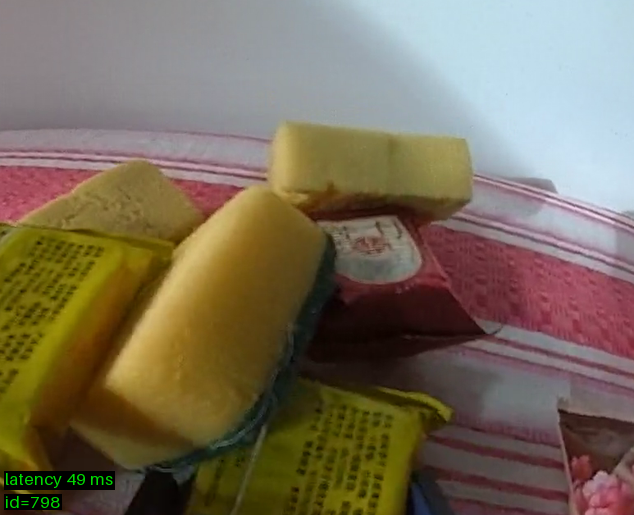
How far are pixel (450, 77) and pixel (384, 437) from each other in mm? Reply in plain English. My estimate is 192 mm.
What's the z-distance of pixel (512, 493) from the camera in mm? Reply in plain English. About 130 mm from the camera.
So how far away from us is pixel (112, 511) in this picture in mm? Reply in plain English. It's 114 mm away.
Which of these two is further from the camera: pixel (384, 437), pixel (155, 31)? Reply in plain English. pixel (155, 31)
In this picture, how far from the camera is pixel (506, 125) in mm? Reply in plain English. 246 mm from the camera.
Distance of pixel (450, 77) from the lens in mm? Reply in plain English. It's 237 mm away.
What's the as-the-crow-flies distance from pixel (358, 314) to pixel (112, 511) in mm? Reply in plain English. I get 88 mm.
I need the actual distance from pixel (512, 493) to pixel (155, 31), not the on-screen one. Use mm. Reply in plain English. It's about 266 mm.
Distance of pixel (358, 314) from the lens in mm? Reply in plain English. Looks like 141 mm.
